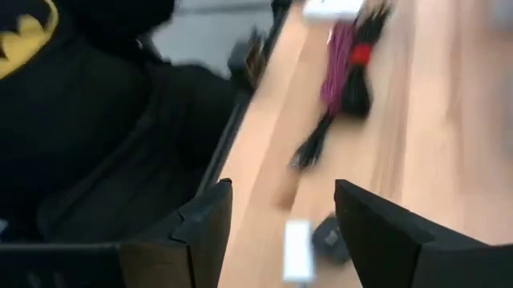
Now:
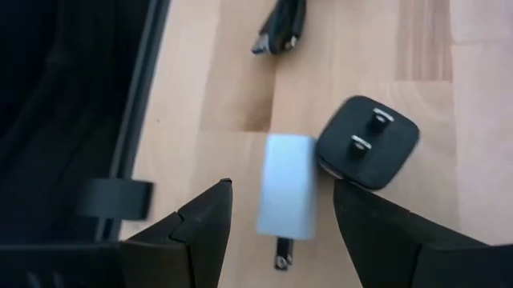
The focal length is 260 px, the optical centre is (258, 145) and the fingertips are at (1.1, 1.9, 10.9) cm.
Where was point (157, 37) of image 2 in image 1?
[234, 130]
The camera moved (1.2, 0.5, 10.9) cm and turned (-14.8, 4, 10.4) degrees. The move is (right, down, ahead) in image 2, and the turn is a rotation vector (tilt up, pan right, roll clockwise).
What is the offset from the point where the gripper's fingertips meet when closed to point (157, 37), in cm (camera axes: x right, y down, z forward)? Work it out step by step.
Same point in image 1: (234, 130)
Lens distortion: small
With the camera's turn undone = (234, 130) rotated by (14.8, -4, -10.4) degrees = (205, 67)
Shift in x = 205 - 157 = 48 px
Pixels from centre = 205 - 258 = -53 px
Depth = (focal length * move right - pixels from centre * move ahead) / shift = (260 * 1.2 - (-53) * 10.9) / 48 = (312 - (-577.7)) / 48 = 889.7 / 48 = 18.5 cm
Right of the camera = (x - centre x) * depth / focal length = (157 - 258) * 18.5 / 260 = -7.2 cm
Down from the camera = (y - centre y) * depth / focal length = (37 - 145) * 18.5 / 260 = -7.7 cm
From the fingertips = (right, down, depth) - fingertips = (-7.2, -7.7, 18.5) - (1.1, 1.9, 10.9) = (-8.3, -9.6, 7.6) cm
If I closed now, would that point be between the fingertips? no
